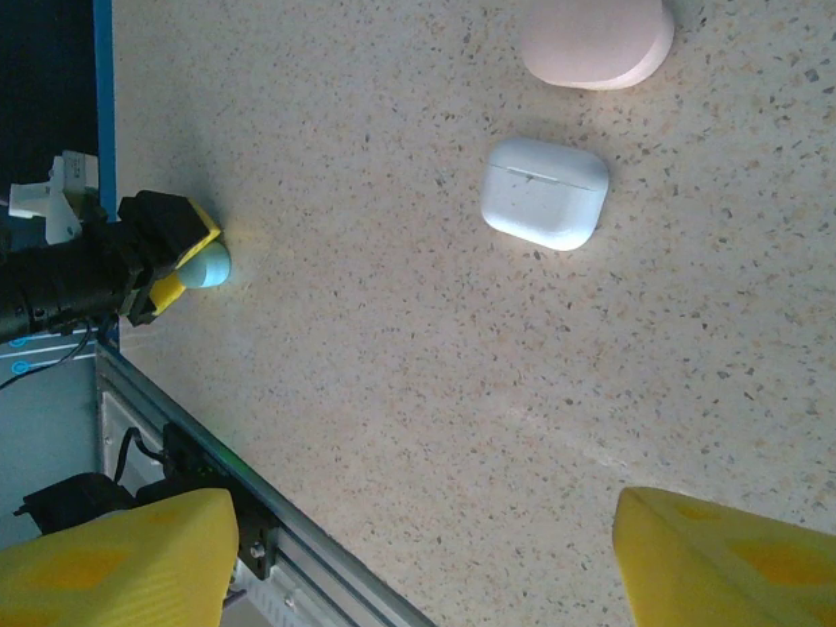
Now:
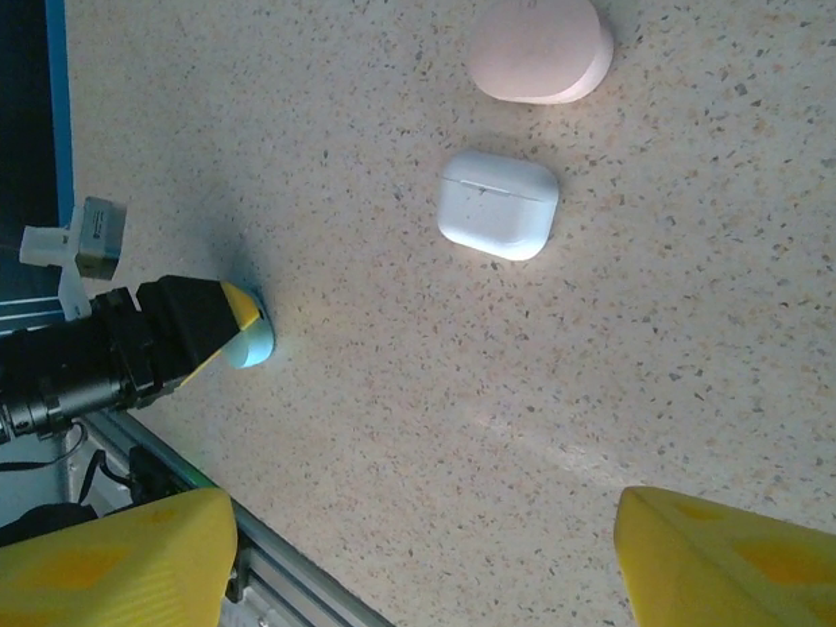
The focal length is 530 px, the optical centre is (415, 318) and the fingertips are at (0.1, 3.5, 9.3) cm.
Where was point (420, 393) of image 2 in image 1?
[456, 382]
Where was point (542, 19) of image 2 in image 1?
[601, 0]
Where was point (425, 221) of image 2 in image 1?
[467, 208]
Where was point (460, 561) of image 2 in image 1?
[489, 551]
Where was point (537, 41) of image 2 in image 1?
[594, 22]
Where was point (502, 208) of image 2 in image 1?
[549, 196]
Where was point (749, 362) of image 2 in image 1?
[805, 362]
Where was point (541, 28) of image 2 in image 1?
[599, 9]
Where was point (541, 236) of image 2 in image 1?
[588, 226]
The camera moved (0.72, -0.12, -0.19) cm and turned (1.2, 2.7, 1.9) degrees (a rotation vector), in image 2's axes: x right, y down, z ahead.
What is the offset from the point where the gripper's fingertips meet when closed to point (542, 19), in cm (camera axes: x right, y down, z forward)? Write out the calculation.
Match in image 1: (601, 0)
Lens distortion: small
Corrected for the turn = (601, 0) rotated by (-1.2, -2.7, -1.9) degrees = (561, 14)
Shift in x = 561 − 542 = 19 px
Pixels from centre = 561 − 415 = 146 px
Depth = (focal length × move right − pixels from centre × move ahead) / shift = (530 × 0.72 − 146 × (-0.19)) / 19 = (381.6 − (-27.74)) / 19 = 409.34 / 19 = 21.5 cm
Right of the camera = (x − centre x) × depth / focal length = (542 − 415) × 21.5 / 530 = 5.2 cm
Down from the camera = (y − centre y) × depth / focal length = (19 − 318) × 21.5 / 530 = -12.1 cm
Offset = (right, down, depth) − fingertips = (5.2, -12.1, 21.5) − (0.1, 3.5, 9.3) = (5.1, -15.6, 12.2) cm
Would closing now pinch that exact spot? no
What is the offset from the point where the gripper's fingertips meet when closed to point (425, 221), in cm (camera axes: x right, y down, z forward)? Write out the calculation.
Match in image 1: (467, 208)
Lens distortion: small
Corrected for the turn = (467, 208) rotated by (-1.2, -2.7, -1.9) degrees = (438, 219)
Shift in x = 438 − 425 = 13 px
Pixels from centre = 438 − 415 = 23 px
Depth = (focal length × move right − pixels from centre × move ahead) / shift = (530 × 0.72 − 23 × (-0.19)) / 13 = (381.6 − (-4.37)) / 13 = 385.97 / 13 = 29.7 cm
Right of the camera = (x − centre x) × depth / focal length = (425 − 415) × 29.7 / 530 = 0.6 cm
Down from the camera = (y − centre y) × depth / focal length = (221 − 318) × 29.7 / 530 = -5.4 cm
Offset = (right, down, depth) − fingertips = (0.6, -5.4, 29.7) − (0.1, 3.5, 9.3) = (0.5, -8.9, 20.4) cm
Would closing now pinch that exact spot? no
